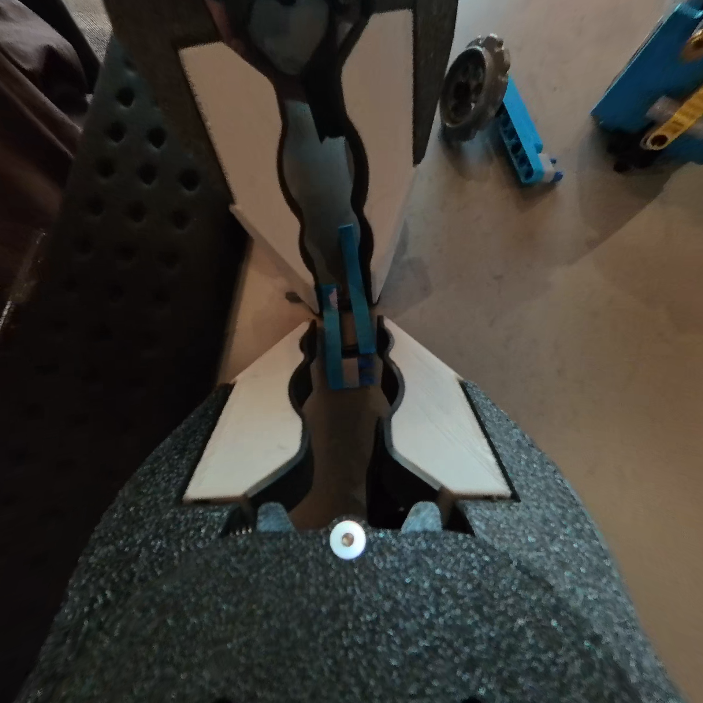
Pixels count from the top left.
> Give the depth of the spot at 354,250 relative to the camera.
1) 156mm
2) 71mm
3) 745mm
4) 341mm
1
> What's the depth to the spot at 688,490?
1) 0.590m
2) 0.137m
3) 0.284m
2
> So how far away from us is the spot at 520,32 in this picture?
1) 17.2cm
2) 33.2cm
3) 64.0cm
1
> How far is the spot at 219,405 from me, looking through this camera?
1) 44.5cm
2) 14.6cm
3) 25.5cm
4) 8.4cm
4
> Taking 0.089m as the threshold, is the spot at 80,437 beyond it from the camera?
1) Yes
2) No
1
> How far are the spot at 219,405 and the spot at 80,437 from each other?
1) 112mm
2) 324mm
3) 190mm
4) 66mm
1
